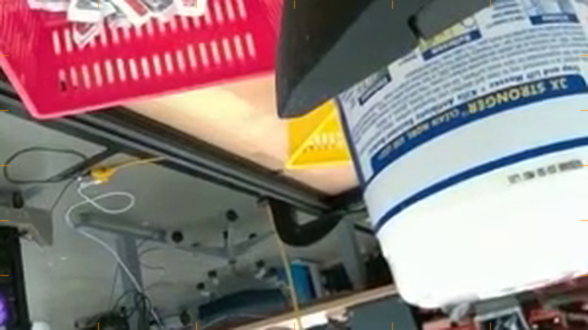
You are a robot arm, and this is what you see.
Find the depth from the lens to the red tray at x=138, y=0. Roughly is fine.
The red tray at x=138, y=0 has a depth from the camera of 331mm.

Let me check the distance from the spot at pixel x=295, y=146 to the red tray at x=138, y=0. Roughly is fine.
The estimated distance from the red tray at x=138, y=0 to the spot at pixel x=295, y=146 is 213mm.

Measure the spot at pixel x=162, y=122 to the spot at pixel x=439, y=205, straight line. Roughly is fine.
The spot at pixel x=439, y=205 lies at a distance from the spot at pixel x=162, y=122 of about 363mm.

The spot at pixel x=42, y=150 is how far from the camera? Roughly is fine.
The z-distance from the camera to the spot at pixel x=42, y=150 is 2068mm.

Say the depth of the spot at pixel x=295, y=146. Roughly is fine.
From the viewpoint of this photo, the spot at pixel x=295, y=146 is 515mm away.

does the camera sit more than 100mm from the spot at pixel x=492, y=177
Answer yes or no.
Yes.

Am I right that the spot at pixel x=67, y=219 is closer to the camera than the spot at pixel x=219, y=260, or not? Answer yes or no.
Yes.

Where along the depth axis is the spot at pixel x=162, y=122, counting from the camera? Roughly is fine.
The camera is separated from the spot at pixel x=162, y=122 by 517mm.

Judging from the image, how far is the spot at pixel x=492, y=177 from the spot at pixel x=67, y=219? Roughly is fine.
The estimated distance from the spot at pixel x=67, y=219 to the spot at pixel x=492, y=177 is 2701mm.

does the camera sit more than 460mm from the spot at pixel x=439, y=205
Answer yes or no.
No.

